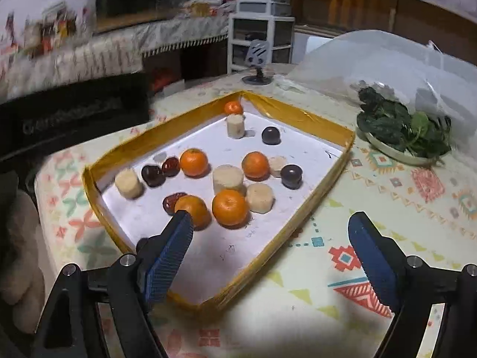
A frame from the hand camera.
Relative to the glossy dark round fruit seen at (152, 175), which way is the orange seen at (229, 205) in the photo: right or left?
=> Right
Is the orange seen at (229, 205) too wide for a parallel gripper with a 0.015 m stroke?
=> Yes
